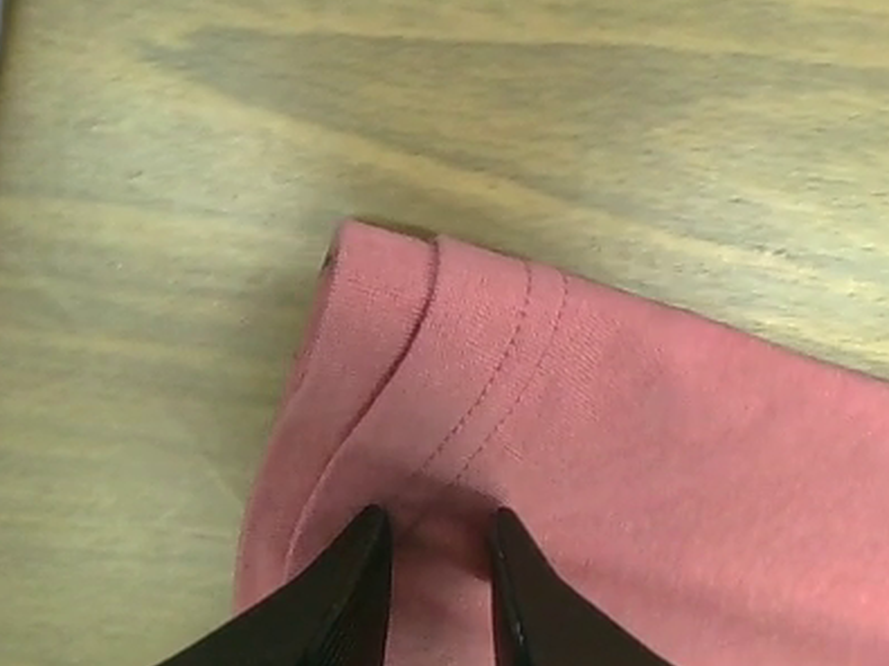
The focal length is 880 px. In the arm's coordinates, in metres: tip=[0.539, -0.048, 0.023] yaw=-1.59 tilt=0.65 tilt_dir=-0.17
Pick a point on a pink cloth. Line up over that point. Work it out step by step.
Pink cloth: at (784, 516)
Going straight down, the gripper lands at: (437, 513)
Error right in the image ≈ 0.061 m
Error up in the image ≈ -0.004 m
Image right, in the arm's axes = (cos(yaw), sin(yaw)) = (cos(-1.59), sin(-1.59)) = (-0.019, -1.000)
Image up, in the arm's axes = (-sin(yaw), cos(yaw)) = (1.000, -0.019)
Move = error right · image right + error up · image up = 0.061 · (-0.019, -1.000) + (-0.004) · (1.000, -0.019) = (-0.005, -0.061) m
Target = tip + move = (0.539, -0.048) + (-0.005, -0.061) = (0.534, -0.109) m
Distance to move = √((-0.005)² + (-0.061)²) = 0.061 m
Already lined up (within 0.02 m)? 0.061 ≥ 0.02, so no
